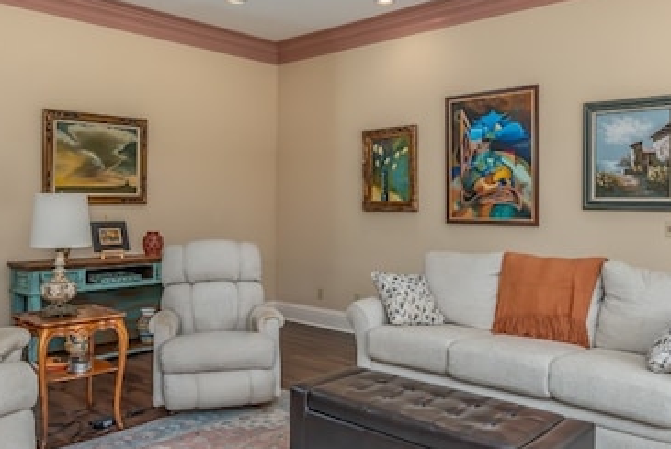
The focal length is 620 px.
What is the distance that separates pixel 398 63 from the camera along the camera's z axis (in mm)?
5660

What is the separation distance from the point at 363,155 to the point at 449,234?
3.98 ft

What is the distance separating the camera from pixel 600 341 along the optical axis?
357 cm

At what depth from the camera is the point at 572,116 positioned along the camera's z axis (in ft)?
14.9

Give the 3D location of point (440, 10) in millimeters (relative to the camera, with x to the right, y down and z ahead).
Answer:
(904, -1849, 5258)

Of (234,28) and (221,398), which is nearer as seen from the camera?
(221,398)

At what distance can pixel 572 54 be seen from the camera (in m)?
4.53

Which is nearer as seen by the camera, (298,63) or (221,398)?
(221,398)

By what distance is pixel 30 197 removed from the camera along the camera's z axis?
16.2 ft

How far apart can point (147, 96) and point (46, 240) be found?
96.9 inches

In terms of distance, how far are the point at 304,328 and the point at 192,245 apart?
7.62 feet

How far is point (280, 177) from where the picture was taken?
267 inches

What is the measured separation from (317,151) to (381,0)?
1739 mm

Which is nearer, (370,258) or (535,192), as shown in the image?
(535,192)

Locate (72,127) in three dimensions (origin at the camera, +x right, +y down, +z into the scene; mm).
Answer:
(-2182, -806, 5124)

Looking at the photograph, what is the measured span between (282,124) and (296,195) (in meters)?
0.82

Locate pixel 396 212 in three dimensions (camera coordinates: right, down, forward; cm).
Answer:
(57, -12, 572)

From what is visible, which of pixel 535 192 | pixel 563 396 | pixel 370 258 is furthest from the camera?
pixel 370 258

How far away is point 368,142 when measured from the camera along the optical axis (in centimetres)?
587

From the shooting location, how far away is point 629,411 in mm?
2883

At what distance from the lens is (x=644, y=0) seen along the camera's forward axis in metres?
4.17

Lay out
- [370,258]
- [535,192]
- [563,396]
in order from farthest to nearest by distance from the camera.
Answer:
[370,258]
[535,192]
[563,396]

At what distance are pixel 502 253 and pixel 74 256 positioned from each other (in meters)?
3.45
